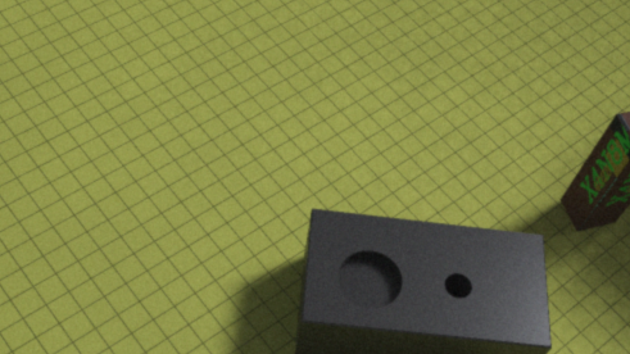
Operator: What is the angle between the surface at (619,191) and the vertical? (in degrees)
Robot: 0
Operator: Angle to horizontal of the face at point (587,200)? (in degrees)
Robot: 90
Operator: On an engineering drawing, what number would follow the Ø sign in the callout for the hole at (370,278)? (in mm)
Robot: 20
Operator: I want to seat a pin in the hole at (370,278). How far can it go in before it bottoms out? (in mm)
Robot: 5
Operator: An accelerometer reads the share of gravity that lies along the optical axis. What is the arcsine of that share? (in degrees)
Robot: 55
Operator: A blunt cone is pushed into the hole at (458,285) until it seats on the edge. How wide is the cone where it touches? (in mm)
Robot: 8
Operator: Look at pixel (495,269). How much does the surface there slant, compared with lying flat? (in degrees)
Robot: 0
